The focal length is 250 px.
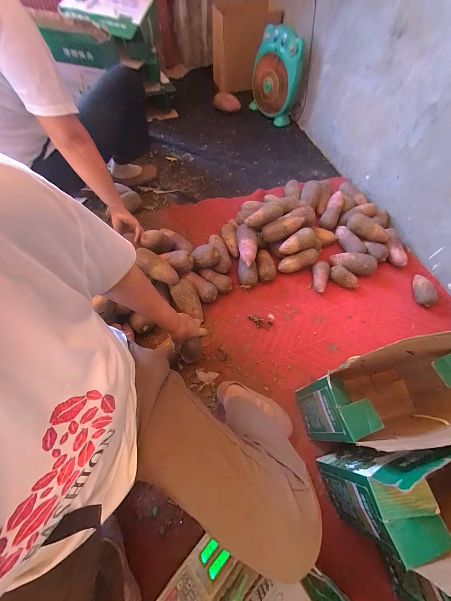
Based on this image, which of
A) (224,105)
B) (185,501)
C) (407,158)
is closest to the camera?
(185,501)

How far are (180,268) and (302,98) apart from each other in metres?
1.197

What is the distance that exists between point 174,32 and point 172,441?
5.389 ft

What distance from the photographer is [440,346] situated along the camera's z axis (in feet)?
1.869

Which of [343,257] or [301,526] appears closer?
[301,526]

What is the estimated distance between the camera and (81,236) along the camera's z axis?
24.0cm

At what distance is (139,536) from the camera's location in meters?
0.607

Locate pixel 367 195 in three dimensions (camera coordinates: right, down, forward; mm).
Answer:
(615, -455, 1086)

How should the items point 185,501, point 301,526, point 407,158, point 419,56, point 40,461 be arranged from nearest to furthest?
point 40,461, point 301,526, point 185,501, point 419,56, point 407,158

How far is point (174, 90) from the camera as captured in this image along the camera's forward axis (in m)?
1.172

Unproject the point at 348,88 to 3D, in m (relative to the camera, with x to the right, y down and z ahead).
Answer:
(0.520, -0.897, 1.061)

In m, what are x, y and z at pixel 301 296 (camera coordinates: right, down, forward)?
(0.281, -0.017, 0.925)

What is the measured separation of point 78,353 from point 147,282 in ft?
0.819

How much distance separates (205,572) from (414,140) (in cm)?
139.9

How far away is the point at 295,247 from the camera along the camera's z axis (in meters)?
0.893

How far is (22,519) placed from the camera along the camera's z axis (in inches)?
8.65

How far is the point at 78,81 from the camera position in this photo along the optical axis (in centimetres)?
84.8

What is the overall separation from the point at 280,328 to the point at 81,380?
71.2 cm

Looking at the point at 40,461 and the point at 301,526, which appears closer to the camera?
the point at 40,461

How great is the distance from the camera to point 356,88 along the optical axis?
103.9 cm

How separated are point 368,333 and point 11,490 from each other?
941 millimetres

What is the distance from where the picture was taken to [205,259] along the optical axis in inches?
33.45

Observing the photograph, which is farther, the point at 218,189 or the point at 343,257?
the point at 218,189
